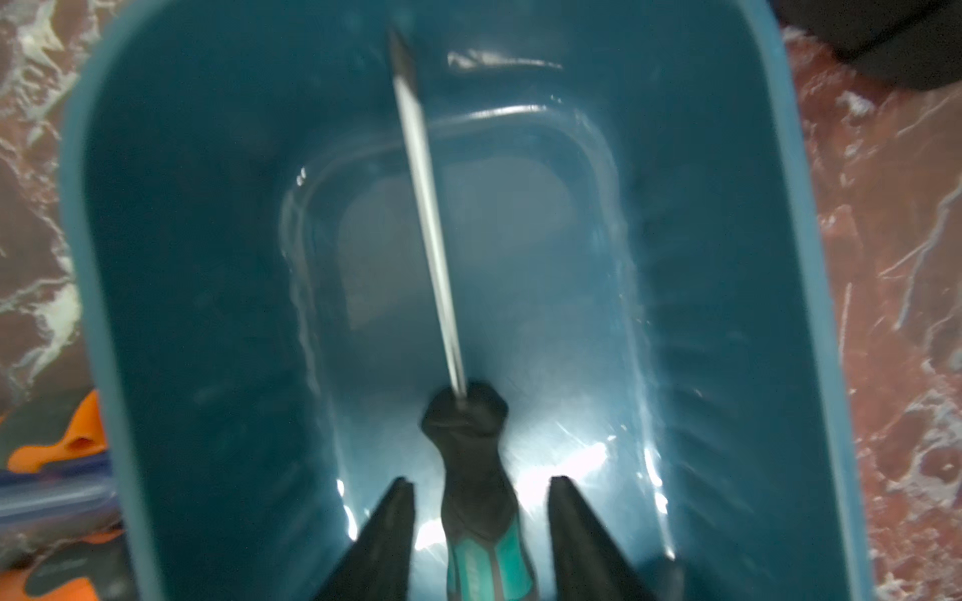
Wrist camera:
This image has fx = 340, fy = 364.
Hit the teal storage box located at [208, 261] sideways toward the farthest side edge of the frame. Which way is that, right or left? Right
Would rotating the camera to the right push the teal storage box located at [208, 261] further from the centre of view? Yes
